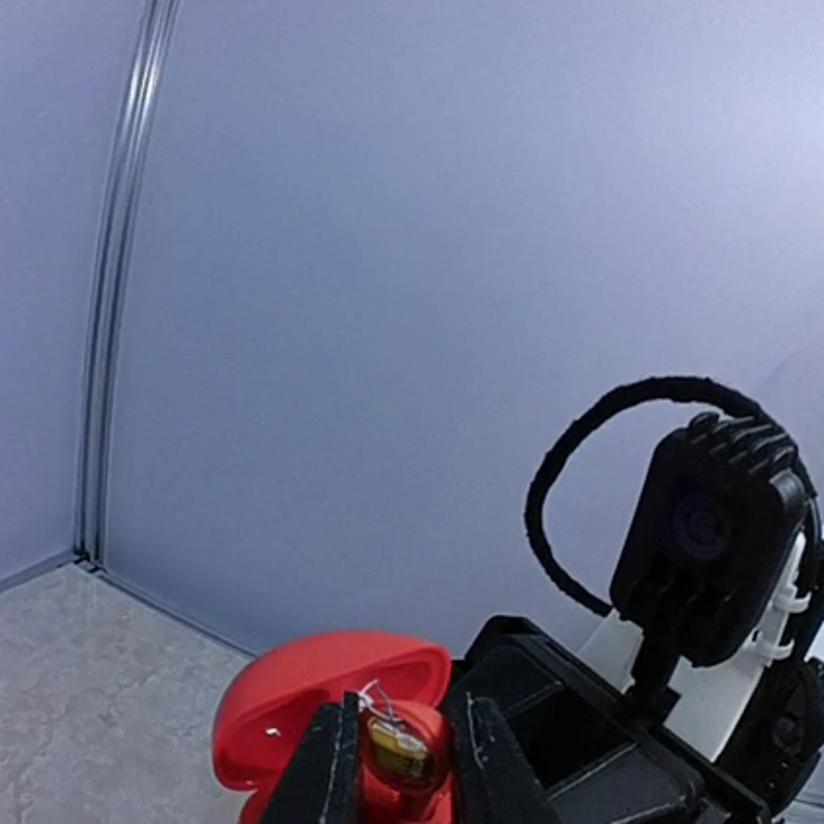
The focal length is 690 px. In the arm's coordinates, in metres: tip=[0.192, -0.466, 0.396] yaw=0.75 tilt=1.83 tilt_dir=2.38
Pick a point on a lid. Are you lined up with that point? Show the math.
Lid: pixel (272, 698)
Spot straight below the gripper: (403, 726)
Gap right in the image ≈ -0.021 m
Gap up in the image ≈ 0.007 m
Image right, in the arm's axes = (cos(yaw), sin(yaw)) = (cos(0.75), sin(0.75)) = (0.732, 0.682)
Image up, in the arm's axes = (-sin(yaw), cos(yaw)) = (-0.682, 0.732)
Move = gap right × image right + gap up × image up = -0.021 × (0.732, 0.682) + 0.007 × (-0.682, 0.732) = (-0.020, -0.009) m
New position = tip + move = (0.192, -0.466) + (-0.020, -0.009) = (0.172, -0.475) m
Length of the move = √((-0.020)² + (-0.009)²) = 0.022 m
Lined up (within 0.02 m)? 0.022 ≥ 0.02, so no
